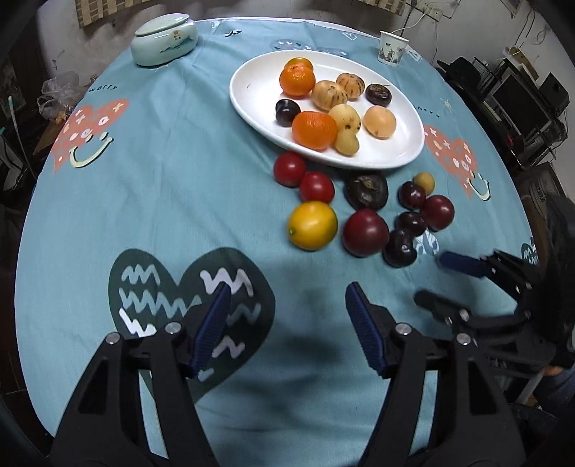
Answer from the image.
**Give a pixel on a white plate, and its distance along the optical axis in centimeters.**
(259, 89), 24.7 cm

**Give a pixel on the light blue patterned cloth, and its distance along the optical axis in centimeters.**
(161, 187), 18.1 cm

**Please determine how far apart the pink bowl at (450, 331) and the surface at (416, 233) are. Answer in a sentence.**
This image doesn't seem to have a pink bowl in it.

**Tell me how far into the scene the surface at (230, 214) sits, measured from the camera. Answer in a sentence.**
The surface at (230, 214) lies at roughly 18.3 cm from the camera.

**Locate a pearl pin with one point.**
I can't spot any pearl pin.

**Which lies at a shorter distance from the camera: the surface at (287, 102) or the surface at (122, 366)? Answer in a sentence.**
The surface at (287, 102) and the surface at (122, 366) differ in depth, and the closer of them is the surface at (122, 366).

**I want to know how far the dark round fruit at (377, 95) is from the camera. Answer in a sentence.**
The dark round fruit at (377, 95) is at a depth of 25.9 cm.

